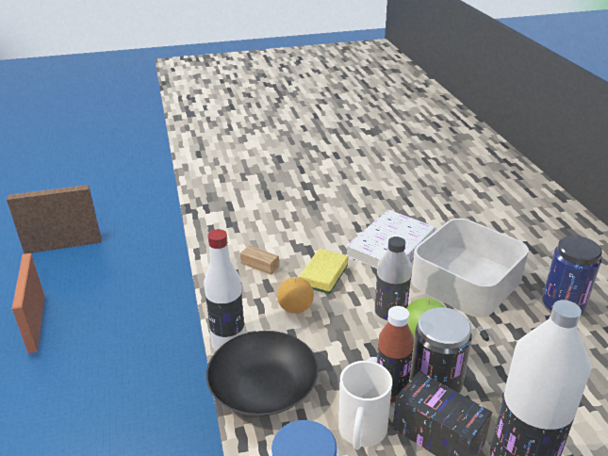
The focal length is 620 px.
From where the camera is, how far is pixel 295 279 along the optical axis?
1.139m

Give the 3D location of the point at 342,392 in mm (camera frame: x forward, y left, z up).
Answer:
(890, -55, -234)

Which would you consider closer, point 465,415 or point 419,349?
point 465,415

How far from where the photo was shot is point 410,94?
6.684 ft

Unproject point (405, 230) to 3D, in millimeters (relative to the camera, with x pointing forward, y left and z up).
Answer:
(1343, -219, -5)

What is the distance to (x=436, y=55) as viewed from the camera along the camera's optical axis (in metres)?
2.098

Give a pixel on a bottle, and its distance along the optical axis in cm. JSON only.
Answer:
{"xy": [392, 280], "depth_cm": 107.2}

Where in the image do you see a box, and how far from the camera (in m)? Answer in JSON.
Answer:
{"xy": [441, 420], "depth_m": 0.870}

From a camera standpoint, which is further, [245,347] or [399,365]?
[245,347]

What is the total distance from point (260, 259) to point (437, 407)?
498 mm

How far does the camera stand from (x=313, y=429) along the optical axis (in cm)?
78.2

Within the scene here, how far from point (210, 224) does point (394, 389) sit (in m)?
0.623

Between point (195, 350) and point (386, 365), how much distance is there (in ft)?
4.592

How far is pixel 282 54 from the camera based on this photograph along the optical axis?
237.8 cm

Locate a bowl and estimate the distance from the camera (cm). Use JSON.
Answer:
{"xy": [262, 372], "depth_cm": 104.1}

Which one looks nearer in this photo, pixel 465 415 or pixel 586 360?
pixel 586 360

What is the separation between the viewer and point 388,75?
2.180m

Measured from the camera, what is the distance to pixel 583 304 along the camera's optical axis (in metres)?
1.130

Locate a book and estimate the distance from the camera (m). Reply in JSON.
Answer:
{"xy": [380, 233], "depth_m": 1.335}

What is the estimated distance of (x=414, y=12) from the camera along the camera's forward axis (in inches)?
87.55

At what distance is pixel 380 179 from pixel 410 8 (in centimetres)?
96.9
